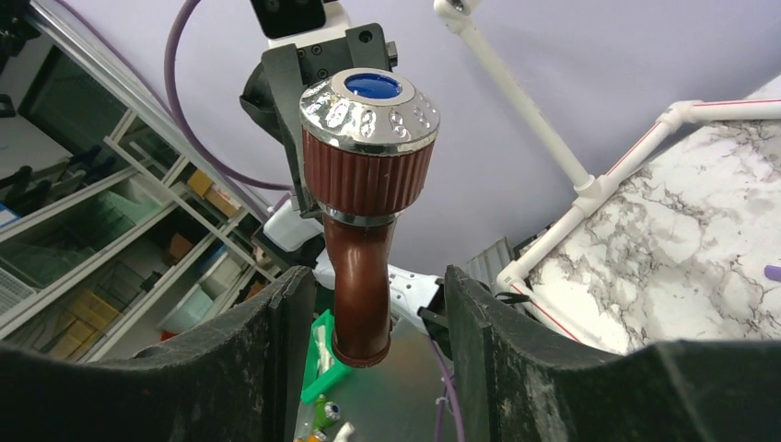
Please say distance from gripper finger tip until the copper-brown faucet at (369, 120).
Approximately 6.7cm.

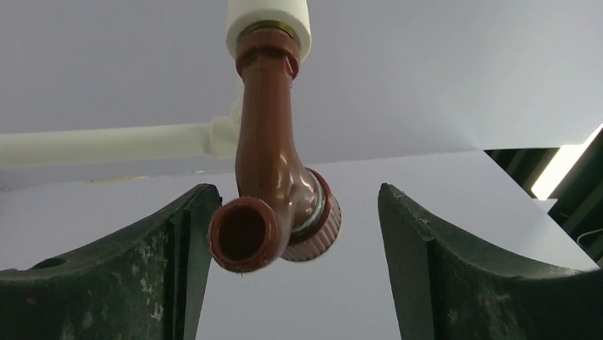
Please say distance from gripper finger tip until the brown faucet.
Approximately 4.4cm.

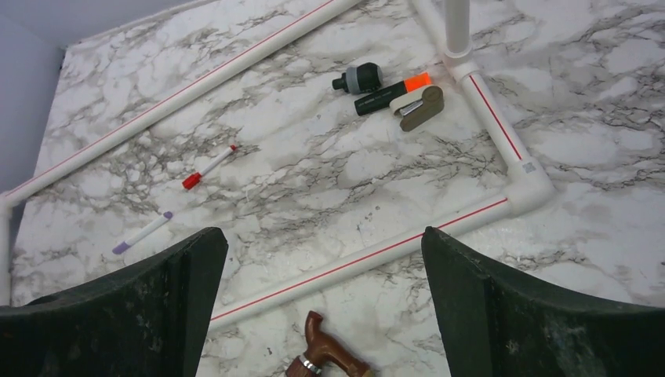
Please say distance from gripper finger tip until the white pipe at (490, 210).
Approximately 28.2cm.

